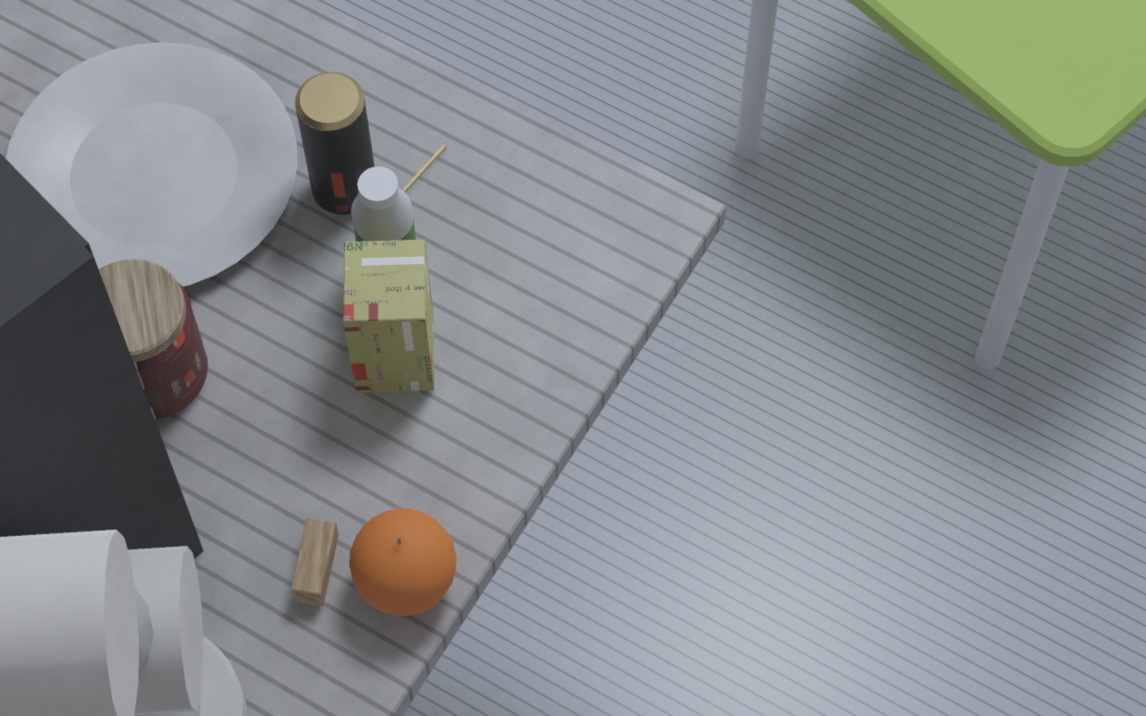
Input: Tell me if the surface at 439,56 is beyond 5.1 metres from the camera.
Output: No.
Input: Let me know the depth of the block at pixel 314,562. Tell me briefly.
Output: Approximately 1.72 metres.
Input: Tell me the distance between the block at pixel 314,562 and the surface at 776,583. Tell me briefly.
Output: About 0.88 metres.
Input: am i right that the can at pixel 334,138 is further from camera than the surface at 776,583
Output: No.
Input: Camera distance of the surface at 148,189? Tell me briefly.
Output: The depth is 1.89 metres.
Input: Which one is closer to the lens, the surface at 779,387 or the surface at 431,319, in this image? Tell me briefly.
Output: the surface at 431,319
